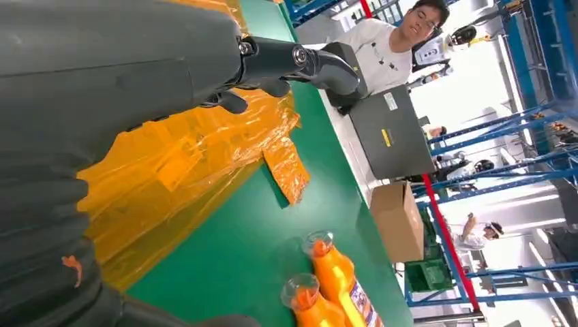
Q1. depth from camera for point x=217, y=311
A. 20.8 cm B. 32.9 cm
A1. B

